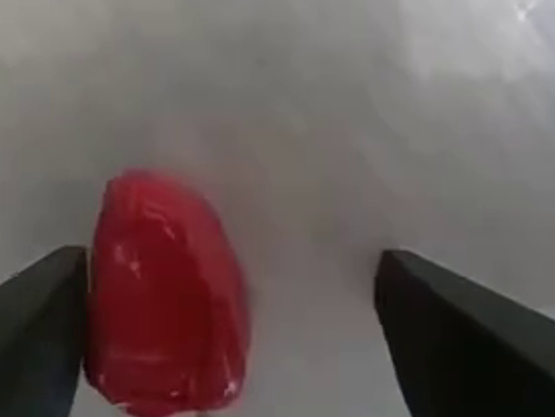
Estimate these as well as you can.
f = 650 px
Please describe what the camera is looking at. A glossy red object that looks like a pepper rests on a plain grey surface. Dark gripper fingers come in from the left and right edges, with the red object nearer the left one.
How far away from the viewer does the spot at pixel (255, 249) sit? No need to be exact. ~11 cm
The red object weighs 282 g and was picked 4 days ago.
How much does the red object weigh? 282 g
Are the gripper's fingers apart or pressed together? Apart
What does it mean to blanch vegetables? Boil them briefly, then cool them in ice water
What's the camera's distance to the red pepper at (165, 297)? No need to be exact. ~9 cm
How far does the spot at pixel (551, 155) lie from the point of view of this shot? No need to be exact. ~10 cm
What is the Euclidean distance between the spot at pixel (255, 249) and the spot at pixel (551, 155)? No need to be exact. ~5 cm
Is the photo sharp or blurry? It is blurry, with soft edges and little fine detail.
